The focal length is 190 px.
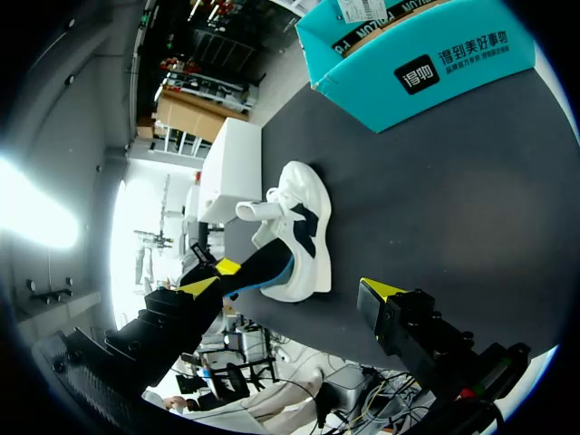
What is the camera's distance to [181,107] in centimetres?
254.1

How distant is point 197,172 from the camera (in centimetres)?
470.3

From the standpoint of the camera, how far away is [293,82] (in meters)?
2.091

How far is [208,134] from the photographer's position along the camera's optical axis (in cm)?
337.5

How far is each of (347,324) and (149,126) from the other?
523.0 centimetres

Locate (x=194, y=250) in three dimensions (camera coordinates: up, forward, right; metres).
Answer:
(-0.072, 0.338, -0.190)

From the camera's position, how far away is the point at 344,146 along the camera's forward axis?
1.169 feet

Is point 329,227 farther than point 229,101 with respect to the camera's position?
No

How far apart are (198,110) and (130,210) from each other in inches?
115.67

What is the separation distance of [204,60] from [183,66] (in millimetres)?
1444

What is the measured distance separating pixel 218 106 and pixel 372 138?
347.8 centimetres

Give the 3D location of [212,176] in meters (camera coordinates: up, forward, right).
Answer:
(0.157, 0.748, -0.331)

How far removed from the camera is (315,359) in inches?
49.12

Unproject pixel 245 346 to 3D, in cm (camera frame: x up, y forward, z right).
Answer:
(-138.1, 160.4, -48.0)

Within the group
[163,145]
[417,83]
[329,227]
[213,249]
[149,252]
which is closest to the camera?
[417,83]

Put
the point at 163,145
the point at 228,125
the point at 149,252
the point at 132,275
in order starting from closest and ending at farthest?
the point at 228,125
the point at 132,275
the point at 149,252
the point at 163,145

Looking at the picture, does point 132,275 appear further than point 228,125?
Yes

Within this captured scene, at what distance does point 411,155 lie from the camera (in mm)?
243

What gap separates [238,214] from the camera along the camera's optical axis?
0.324 metres

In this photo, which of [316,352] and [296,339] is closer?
[296,339]

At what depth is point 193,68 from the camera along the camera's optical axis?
233.9 cm

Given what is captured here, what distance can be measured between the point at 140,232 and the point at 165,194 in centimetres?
255.1

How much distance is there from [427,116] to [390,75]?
10.4cm
